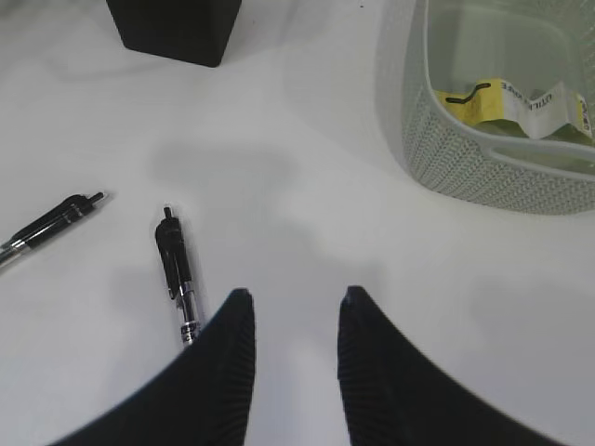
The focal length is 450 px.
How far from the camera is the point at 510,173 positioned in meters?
0.243

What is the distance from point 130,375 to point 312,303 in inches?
4.31

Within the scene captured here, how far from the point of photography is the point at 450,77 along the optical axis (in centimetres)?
34.5

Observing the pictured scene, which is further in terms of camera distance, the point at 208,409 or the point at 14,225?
the point at 14,225

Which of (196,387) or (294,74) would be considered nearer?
(196,387)

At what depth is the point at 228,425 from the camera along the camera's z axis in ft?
0.258

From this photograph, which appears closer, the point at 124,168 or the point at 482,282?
the point at 482,282

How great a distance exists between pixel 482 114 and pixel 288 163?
13.4 cm

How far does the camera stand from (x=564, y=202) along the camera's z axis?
0.263 m

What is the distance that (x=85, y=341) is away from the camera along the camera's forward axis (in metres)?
0.261

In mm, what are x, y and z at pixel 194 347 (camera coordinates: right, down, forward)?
(-20, 27, 87)

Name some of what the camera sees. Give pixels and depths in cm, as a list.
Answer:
- pen (175, 265): 27.2 cm

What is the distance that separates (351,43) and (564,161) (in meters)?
0.184

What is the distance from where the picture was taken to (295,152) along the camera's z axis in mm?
316

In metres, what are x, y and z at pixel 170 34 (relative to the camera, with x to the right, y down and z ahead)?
(-0.089, -0.119, 0.320)

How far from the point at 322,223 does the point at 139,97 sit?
0.161 m

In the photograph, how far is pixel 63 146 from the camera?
0.311 metres

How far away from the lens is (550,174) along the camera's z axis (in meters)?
0.230
